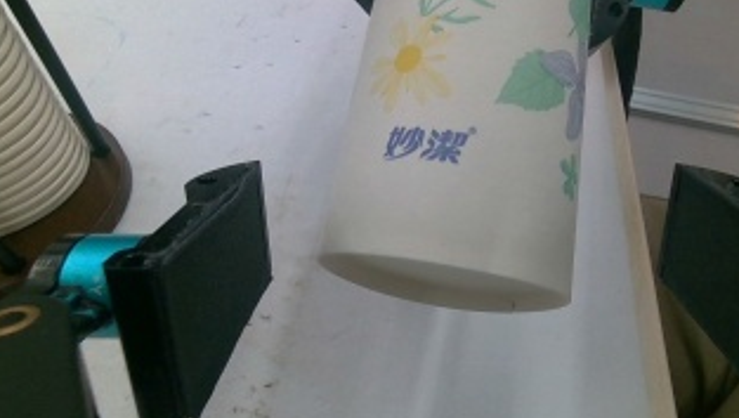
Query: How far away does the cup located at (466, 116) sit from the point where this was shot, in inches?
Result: 3.5in
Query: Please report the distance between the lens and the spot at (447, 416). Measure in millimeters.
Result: 188mm
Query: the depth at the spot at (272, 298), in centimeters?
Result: 22.0cm
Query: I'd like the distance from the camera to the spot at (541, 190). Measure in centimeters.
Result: 8.9cm
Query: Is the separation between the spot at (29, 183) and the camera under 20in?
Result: yes
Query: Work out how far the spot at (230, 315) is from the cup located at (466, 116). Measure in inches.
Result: 2.1in
